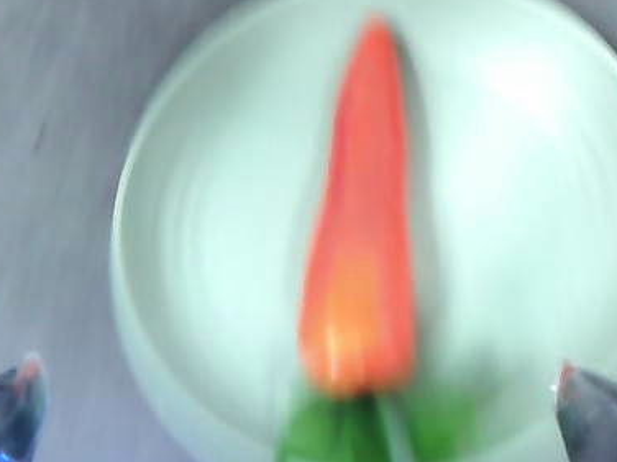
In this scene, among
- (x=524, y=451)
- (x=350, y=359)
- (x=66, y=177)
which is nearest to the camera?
(x=350, y=359)

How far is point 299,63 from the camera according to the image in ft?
0.98

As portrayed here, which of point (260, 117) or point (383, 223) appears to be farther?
point (260, 117)

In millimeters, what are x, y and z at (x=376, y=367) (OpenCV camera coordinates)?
(22, 44, 236)

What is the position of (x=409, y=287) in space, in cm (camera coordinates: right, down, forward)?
(3.4, 1.9, 24.9)

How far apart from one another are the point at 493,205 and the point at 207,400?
0.13 meters

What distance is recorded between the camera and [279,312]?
0.933 feet

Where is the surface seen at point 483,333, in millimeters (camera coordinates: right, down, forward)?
(63, 37, 267)

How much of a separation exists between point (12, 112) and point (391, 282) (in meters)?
0.19

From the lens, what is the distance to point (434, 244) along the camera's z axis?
276 millimetres

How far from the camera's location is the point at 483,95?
0.28 m

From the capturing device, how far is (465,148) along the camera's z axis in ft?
0.92

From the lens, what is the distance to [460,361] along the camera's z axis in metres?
0.27

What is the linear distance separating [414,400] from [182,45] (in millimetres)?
175

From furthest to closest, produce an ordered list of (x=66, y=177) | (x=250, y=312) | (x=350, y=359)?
1. (x=66, y=177)
2. (x=250, y=312)
3. (x=350, y=359)

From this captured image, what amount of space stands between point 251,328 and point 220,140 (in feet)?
0.26

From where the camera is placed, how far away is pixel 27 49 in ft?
1.09

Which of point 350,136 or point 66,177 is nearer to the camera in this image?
point 350,136

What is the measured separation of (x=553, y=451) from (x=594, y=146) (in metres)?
0.11

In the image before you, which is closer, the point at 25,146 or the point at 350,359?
the point at 350,359

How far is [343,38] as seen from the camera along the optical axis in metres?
0.30

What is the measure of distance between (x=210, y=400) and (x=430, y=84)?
5.82 inches

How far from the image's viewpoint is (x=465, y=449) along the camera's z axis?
0.25 metres
